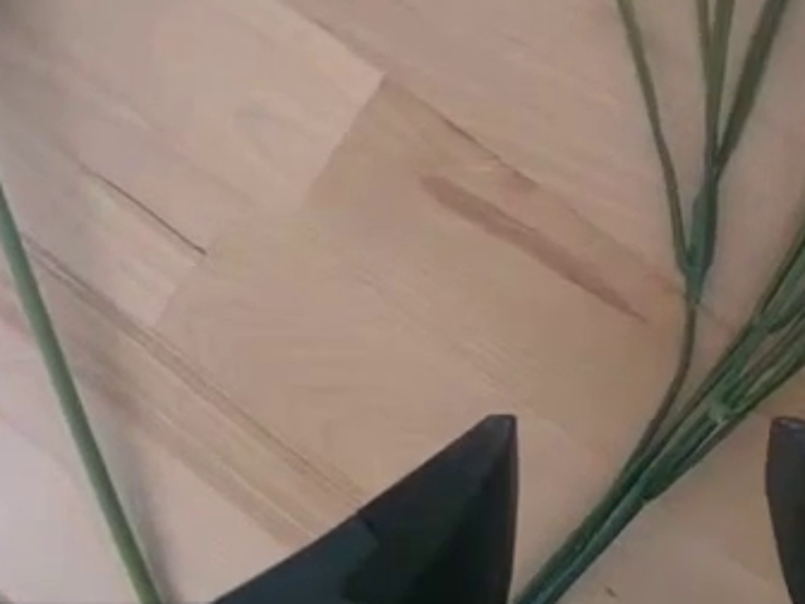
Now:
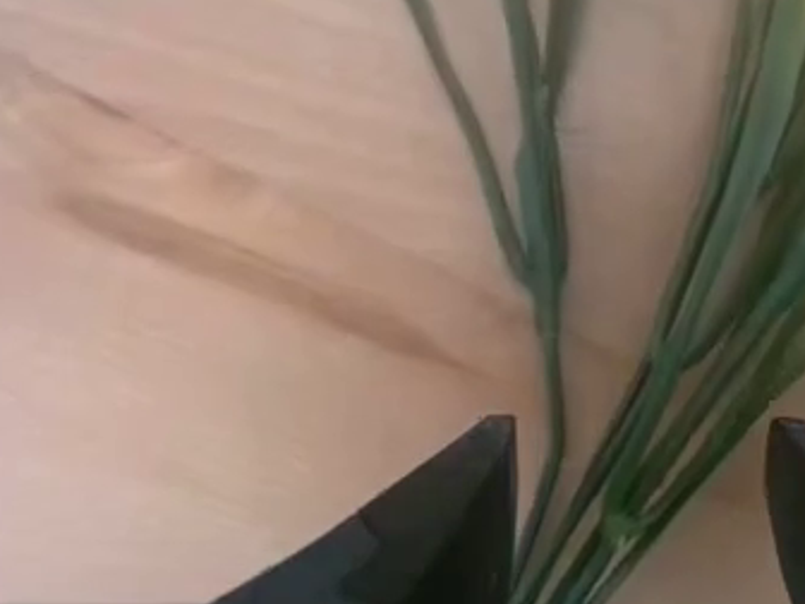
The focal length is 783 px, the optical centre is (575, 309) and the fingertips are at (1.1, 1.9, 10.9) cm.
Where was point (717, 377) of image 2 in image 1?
[787, 340]
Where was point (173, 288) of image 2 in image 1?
[476, 239]
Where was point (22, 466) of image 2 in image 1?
[368, 332]
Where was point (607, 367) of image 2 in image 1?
[721, 329]
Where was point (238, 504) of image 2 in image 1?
[491, 377]
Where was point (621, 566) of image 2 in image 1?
[717, 435]
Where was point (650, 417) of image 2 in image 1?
[746, 356]
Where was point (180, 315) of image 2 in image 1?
[477, 255]
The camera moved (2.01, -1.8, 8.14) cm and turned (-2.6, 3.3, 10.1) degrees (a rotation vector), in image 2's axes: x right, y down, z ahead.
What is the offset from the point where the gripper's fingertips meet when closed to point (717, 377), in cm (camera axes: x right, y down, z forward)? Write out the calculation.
In image 1: (787, 340)
Lens distortion: small
Without the rotation = (787, 340) rotated by (2.6, -3.3, -10.1) degrees = (739, 271)
Parallax in y = 271 - 377 = -106 px
Pixels from centre = 271 - 309 = -38 px
Depth = (focal length · move down - pixels from centre · move ahead) / parallax = (783 · (-1.8) - (-38) · 8.14) / (-106) = (-1409.4 - (-309.32)) / (-106) = -1100.08 / (-106) = 10.4 cm
Right of the camera = (x - centre x) · depth / focal length = (717 - 575) · 10.4 / 783 = 1.9 cm
Down from the camera = (y - centre y) · depth / focal length = (377 - 309) · 10.4 / 783 = 0.9 cm
Offset = (right, down, depth) - fingertips = (1.9, 0.9, 10.4) - (1.1, 1.9, 10.9) = (0.8, -1.0, -0.5) cm
Between the fingers? maybe
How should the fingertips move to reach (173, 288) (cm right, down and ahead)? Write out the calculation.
In image 1: (476, 239)
Lens distortion: small
Without the rotation = (476, 239) rotated by (2.6, -3.3, -10.1) degrees = (415, 225)
Parallax in x = 415 - 173 = 242 px
Pixels from centre = 415 - 575 = -160 px
Depth = (focal length · move right - pixels from centre · move ahead) / parallax = (783 · 2.01 - (-160) · 8.14) / 242 = (1573.83 - (-1302.4)) / 242 = 2876.23 / 242 = 11.9 cm
Right of the camera = (x - centre x) · depth / focal length = (173 - 575) · 11.9 / 783 = -6.1 cm
Down from the camera = (y - centre y) · depth / focal length = (288 - 309) · 11.9 / 783 = -0.3 cm
Offset = (right, down, depth) - fingertips = (-6.1, -0.3, 11.9) - (1.1, 1.9, 10.9) = (-7.2, -2.2, 1.0) cm
Between the fingers? no
